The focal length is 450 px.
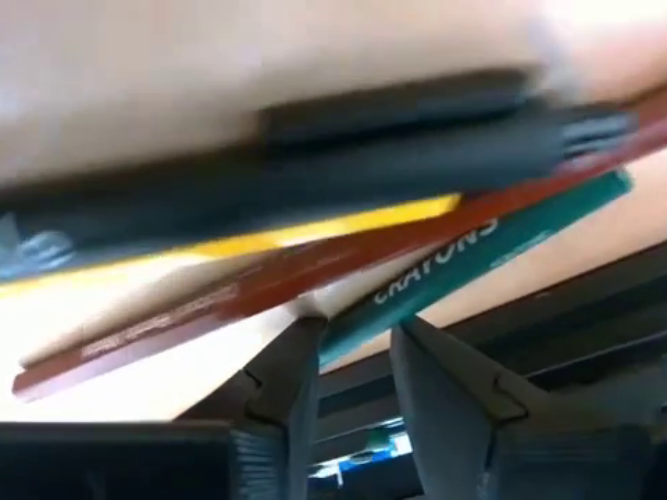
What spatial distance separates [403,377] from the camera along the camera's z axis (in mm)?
93

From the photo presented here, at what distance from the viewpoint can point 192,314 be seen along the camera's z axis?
0.079 meters

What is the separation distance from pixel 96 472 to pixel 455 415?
5.2cm

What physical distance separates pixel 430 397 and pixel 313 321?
0.030 metres

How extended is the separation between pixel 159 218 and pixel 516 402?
5.4 centimetres

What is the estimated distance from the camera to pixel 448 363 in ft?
0.253

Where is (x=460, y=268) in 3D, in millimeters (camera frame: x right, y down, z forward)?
(24, 4, 86)

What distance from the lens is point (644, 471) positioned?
3.7cm

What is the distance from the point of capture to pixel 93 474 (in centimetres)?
3.5

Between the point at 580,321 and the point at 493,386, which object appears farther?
the point at 580,321

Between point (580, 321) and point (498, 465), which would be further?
point (580, 321)

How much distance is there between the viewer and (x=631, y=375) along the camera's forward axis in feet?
0.411

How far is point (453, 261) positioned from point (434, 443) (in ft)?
0.107

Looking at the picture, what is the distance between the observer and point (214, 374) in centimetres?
11.9

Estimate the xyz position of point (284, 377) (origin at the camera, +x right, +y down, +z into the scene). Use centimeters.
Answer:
(-0.8, 2.0, 7.0)

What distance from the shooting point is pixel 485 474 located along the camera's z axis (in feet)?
0.201

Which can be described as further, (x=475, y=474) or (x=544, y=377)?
(x=544, y=377)
